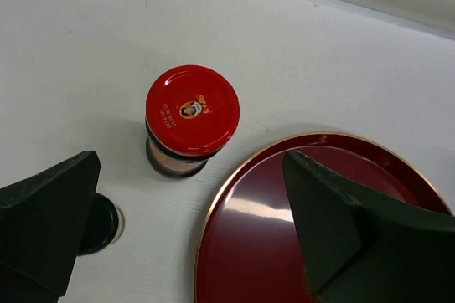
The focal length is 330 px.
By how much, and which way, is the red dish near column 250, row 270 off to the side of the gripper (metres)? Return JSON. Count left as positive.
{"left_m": -0.055}
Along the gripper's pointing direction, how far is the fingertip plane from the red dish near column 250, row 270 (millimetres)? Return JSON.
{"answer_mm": 10}
